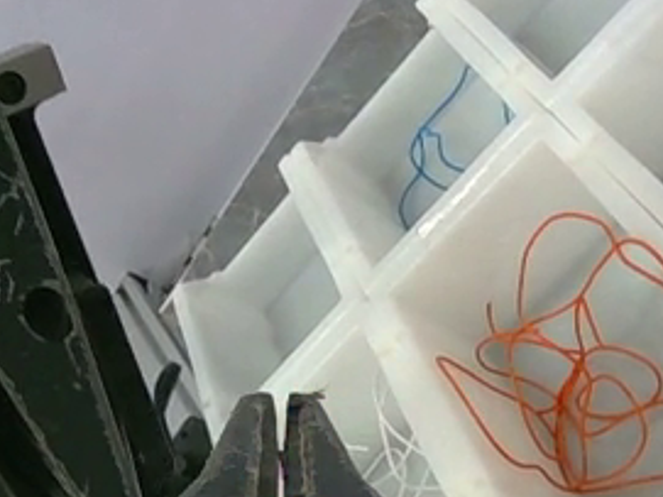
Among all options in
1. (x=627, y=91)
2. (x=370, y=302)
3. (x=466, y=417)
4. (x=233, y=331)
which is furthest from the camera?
(x=233, y=331)

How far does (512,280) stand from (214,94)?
413 millimetres

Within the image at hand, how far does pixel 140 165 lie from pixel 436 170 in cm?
31.0

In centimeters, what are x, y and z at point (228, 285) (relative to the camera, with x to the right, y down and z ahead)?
(-6.8, 2.5, 62.9)

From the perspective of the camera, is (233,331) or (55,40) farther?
(55,40)

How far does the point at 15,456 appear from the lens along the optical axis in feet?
0.484

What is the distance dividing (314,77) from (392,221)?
21.7cm

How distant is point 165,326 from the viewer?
75.8cm

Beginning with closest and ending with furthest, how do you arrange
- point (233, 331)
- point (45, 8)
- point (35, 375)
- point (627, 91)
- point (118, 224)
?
point (35, 375) → point (627, 91) → point (233, 331) → point (45, 8) → point (118, 224)

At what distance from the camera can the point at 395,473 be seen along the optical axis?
49.5 centimetres

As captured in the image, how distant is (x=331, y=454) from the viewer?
0.117 meters

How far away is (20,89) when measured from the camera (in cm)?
16.2

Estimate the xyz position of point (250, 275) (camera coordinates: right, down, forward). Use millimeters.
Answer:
(-54, 18, 631)

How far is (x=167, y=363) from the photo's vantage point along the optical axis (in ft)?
2.360

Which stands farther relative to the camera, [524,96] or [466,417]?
[524,96]

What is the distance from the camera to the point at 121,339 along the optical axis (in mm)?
156

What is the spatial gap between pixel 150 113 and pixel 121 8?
0.288ft

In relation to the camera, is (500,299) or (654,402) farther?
(500,299)

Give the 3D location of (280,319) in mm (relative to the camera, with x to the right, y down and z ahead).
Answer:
(-34, 47, 626)

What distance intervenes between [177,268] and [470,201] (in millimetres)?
431

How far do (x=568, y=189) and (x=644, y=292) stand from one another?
5.8 centimetres

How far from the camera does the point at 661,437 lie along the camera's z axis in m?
0.404

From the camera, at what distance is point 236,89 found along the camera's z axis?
0.812m
